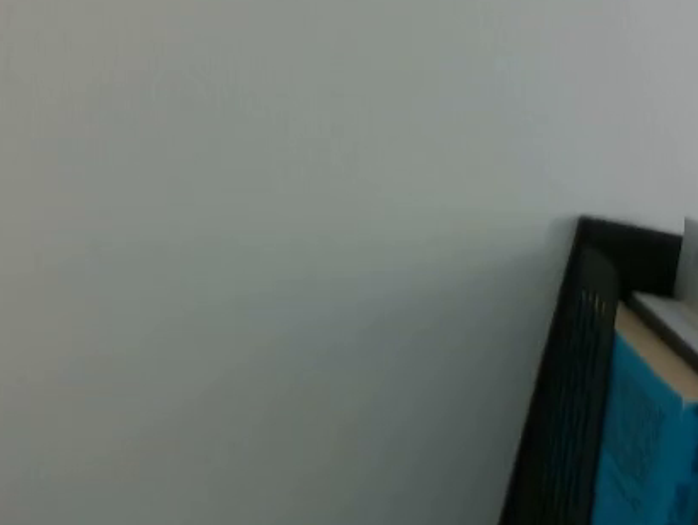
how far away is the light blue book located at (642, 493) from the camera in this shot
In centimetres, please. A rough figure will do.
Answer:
Maybe 49 cm.
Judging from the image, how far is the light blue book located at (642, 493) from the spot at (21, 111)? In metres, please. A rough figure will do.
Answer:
Around 0.38 m.
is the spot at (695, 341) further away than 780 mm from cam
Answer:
no
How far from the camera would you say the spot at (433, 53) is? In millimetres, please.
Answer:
It's about 575 mm away.
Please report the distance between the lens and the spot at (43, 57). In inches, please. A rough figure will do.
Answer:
Estimated at 22 in.
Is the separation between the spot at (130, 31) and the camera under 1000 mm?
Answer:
yes
